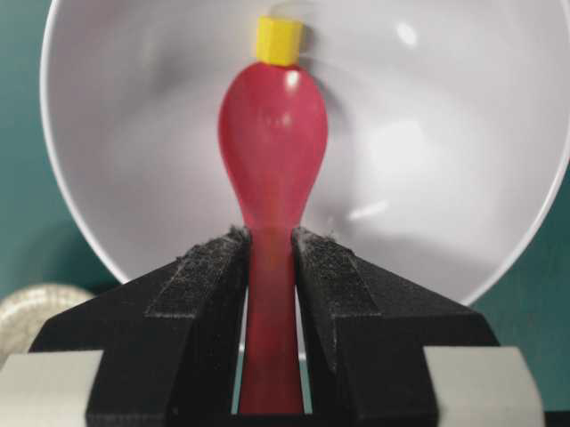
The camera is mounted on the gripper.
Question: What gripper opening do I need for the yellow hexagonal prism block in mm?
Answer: 15

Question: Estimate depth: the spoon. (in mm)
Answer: 186

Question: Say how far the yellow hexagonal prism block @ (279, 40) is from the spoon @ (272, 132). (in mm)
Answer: 34

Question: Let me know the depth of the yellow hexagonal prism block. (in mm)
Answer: 194

